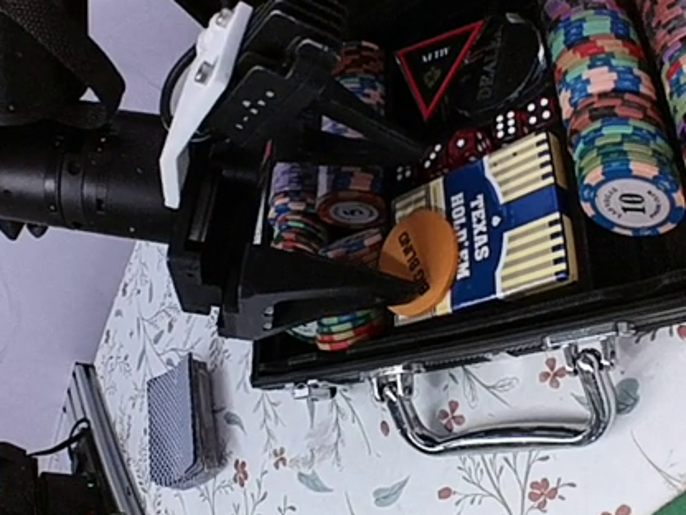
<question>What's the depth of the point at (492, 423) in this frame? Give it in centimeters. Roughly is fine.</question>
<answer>roughly 23 centimeters</answer>
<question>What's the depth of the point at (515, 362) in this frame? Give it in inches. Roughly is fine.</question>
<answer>roughly 9 inches</answer>
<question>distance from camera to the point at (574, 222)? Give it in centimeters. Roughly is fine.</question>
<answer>roughly 20 centimeters</answer>
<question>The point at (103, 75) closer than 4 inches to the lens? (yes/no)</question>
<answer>no</answer>
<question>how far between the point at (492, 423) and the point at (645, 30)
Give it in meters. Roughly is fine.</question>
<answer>roughly 0.18 meters</answer>
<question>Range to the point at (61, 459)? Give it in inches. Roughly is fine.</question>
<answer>roughly 26 inches</answer>
